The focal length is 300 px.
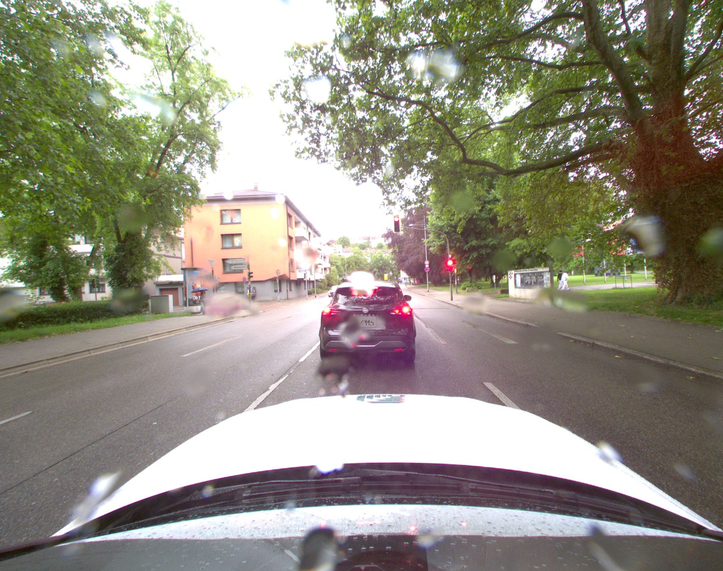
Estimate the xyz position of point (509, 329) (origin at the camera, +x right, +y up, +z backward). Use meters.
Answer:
(4.72, -1.40, -9.28)

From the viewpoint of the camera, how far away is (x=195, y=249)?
34.6 m

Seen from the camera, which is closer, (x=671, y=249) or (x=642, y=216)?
(x=642, y=216)

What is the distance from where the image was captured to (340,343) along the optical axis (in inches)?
205

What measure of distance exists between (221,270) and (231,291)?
2.54 m

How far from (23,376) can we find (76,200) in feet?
14.0

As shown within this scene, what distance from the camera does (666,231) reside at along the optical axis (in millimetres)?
8912

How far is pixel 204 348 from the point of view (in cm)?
832

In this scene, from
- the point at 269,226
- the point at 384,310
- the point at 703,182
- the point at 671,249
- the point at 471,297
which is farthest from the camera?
the point at 269,226

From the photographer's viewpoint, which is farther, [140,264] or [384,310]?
[140,264]

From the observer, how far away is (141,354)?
8.10 m

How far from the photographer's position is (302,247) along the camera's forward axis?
145 feet

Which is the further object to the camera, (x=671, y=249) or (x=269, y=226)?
(x=269, y=226)

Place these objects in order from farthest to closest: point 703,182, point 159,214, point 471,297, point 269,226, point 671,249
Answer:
point 269,226 > point 471,297 > point 159,214 > point 671,249 > point 703,182

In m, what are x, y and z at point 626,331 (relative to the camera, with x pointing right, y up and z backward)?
(6.60, -1.14, -7.09)

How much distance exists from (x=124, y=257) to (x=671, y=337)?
2330cm

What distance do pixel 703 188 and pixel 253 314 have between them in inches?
816

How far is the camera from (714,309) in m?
7.87

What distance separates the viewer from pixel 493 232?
3674 cm

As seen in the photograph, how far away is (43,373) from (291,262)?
32841mm

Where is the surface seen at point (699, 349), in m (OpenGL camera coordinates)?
(6.27, -1.17, -5.21)

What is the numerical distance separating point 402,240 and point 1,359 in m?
59.5

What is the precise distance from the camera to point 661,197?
323 inches
